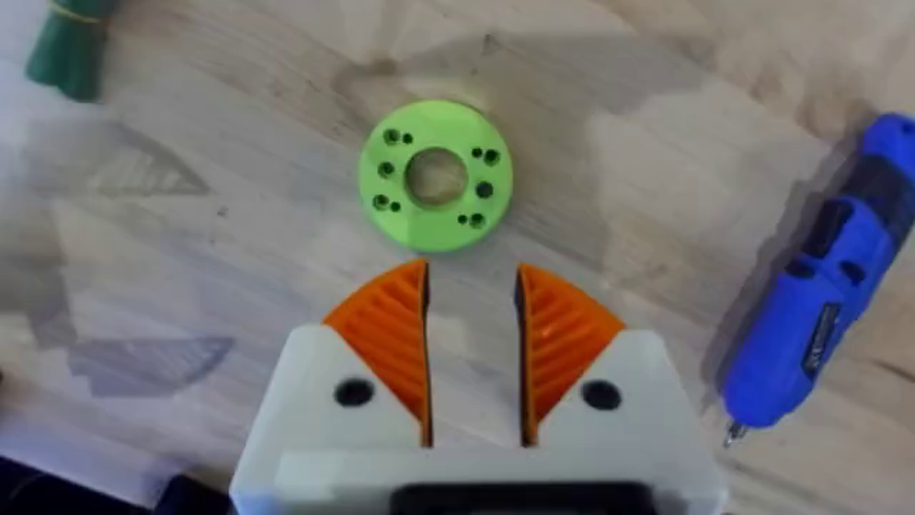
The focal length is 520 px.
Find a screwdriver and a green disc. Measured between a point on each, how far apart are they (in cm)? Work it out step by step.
Screwdriver: at (821, 291), depth ≈ 30.5 cm
Green disc: at (433, 123), depth ≈ 28.8 cm
Gap across the image ≈ 24.4 cm
Depth gap = 30.5 - 28.8 = 1.7 cm
Distance = √(gap across the image² + depth gap²) = √(24.4² + 1.7²) = 24.5 cm
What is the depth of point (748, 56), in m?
0.30
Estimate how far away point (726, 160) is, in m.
0.32
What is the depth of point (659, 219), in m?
0.33
